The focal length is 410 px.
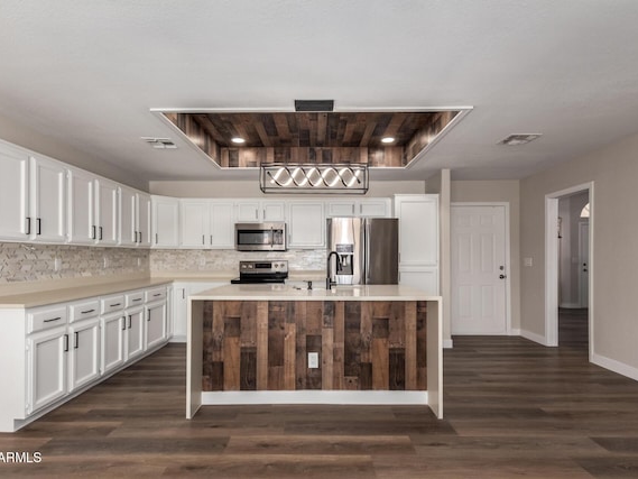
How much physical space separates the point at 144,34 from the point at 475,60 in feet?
5.97

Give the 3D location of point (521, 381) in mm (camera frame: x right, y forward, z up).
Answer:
(1926, 3894, -1351)

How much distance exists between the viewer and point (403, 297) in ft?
10.4

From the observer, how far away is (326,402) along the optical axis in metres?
3.36

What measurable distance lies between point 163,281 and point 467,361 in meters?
3.84

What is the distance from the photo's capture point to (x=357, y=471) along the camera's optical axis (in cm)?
232

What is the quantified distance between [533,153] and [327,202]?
2.68 m

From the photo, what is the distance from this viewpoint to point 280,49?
2.26 m

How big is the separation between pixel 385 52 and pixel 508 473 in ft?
8.03

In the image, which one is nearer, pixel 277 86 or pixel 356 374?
pixel 277 86

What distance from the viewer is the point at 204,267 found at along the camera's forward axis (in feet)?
20.5

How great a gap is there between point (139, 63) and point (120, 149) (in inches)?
89.9

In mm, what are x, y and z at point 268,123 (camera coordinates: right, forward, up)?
(-496, 4049, 1136)

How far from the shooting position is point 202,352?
3.39 metres

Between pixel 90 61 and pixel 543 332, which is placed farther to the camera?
pixel 543 332

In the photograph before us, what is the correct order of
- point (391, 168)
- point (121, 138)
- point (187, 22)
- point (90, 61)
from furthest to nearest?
point (391, 168)
point (121, 138)
point (90, 61)
point (187, 22)

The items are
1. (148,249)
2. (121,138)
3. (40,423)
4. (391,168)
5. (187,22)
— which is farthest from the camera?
(148,249)

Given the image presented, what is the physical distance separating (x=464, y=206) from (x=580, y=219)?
429cm

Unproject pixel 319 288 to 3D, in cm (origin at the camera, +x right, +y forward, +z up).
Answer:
(0, 382, -46)

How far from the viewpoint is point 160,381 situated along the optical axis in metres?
3.91

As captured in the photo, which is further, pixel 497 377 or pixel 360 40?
pixel 497 377

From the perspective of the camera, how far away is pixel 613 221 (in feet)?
14.2

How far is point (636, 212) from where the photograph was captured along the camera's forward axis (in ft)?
13.1
